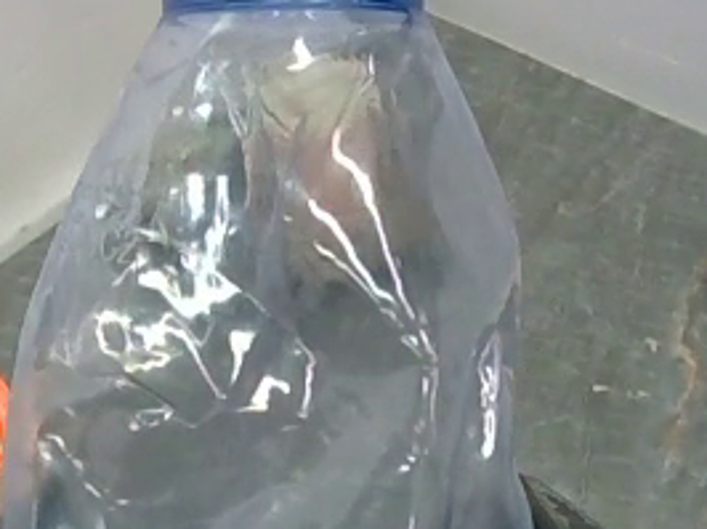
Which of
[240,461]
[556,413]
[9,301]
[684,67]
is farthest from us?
[684,67]

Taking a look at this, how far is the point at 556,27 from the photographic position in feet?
2.855

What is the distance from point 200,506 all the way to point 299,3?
48mm

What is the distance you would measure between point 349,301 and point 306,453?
0.014 m

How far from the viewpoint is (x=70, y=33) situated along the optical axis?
2.404 feet

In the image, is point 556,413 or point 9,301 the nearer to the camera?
point 556,413

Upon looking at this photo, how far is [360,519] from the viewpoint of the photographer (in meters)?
0.093

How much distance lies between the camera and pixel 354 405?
0.310 ft

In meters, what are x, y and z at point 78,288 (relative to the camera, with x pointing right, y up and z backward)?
(-0.027, -0.002, -0.100)

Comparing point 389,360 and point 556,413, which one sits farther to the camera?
point 556,413

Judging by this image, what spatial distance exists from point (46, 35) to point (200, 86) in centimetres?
66.3

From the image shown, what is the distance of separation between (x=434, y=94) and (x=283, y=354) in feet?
0.099

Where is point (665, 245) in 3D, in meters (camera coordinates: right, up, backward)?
(0.203, 0.011, -0.695)

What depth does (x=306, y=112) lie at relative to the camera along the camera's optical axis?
9.8cm

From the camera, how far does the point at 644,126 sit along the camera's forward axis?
0.779 meters

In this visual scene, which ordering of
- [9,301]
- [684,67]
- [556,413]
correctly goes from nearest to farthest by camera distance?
1. [556,413]
2. [9,301]
3. [684,67]

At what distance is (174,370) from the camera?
9.4 cm

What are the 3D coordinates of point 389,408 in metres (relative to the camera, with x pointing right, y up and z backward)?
(0.003, -0.013, -0.095)

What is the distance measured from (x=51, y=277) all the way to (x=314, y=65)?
0.110ft

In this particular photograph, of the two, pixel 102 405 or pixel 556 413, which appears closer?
pixel 102 405

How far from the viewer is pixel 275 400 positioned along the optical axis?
94 mm

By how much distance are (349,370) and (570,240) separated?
627 mm

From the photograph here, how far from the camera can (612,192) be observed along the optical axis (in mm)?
732
